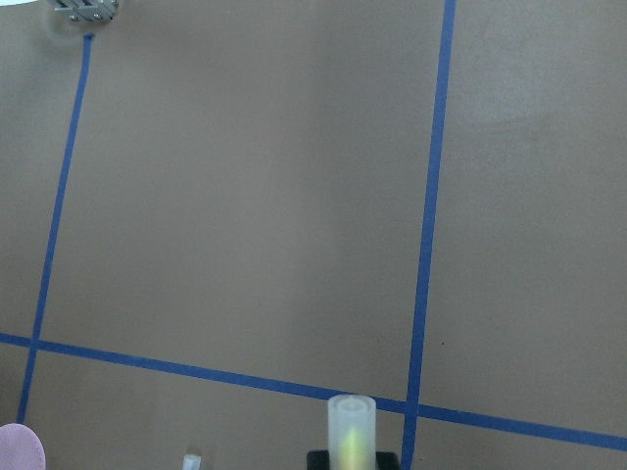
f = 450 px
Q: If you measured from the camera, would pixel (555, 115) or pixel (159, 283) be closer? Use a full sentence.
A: Looking at pixel (555, 115) and pixel (159, 283), what sits nearer the lens is pixel (555, 115).
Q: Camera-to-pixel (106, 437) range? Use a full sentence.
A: The z-distance from the camera to pixel (106, 437) is 44.4 cm.
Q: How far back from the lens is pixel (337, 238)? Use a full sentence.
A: Pixel (337, 238) appears at a camera distance of 41.8 cm.
